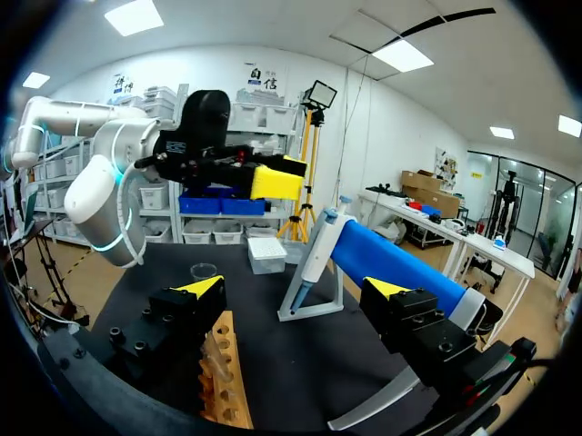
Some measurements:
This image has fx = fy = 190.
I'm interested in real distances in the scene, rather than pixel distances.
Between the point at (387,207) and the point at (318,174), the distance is 1.01 m.
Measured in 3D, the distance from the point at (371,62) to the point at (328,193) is 2.02 m.
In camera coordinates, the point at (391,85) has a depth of 2.40 m.
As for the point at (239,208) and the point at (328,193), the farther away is the point at (328,193).
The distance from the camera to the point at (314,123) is 1.87 m.
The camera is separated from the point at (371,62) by 1.86 m.
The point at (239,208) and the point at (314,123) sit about 1.16 m from each other.
